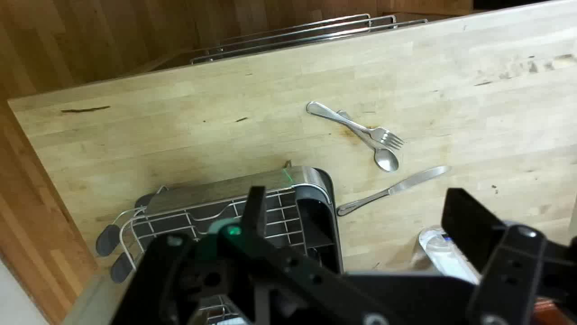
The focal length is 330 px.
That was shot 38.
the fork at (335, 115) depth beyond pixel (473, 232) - 47 cm
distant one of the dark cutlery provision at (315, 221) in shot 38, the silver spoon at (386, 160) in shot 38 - the silver spoon
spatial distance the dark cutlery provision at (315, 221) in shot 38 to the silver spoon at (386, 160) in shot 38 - 20 cm
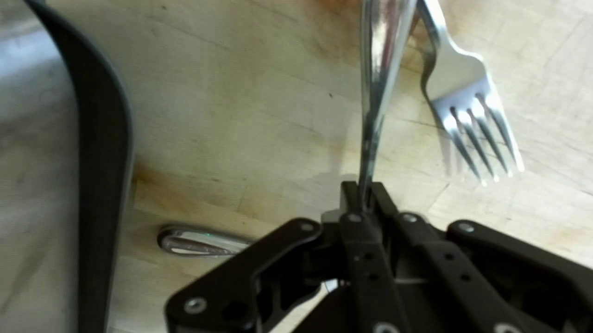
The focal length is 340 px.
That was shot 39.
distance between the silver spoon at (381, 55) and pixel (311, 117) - 5 cm
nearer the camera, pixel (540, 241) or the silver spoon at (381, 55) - the silver spoon at (381, 55)
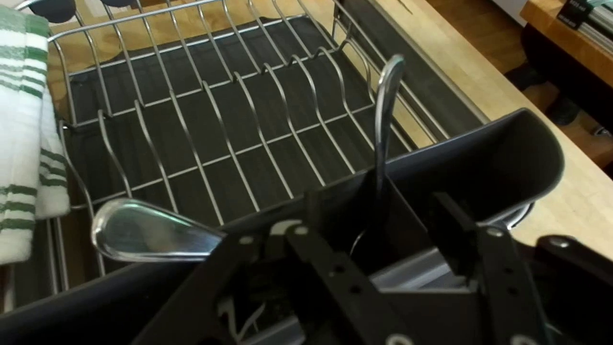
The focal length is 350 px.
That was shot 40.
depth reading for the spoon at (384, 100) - 16 cm
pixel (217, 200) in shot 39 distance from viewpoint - 21 cm
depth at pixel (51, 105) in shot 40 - 27 cm
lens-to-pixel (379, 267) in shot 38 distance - 78 cm
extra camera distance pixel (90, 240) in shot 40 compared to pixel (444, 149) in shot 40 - 6 cm
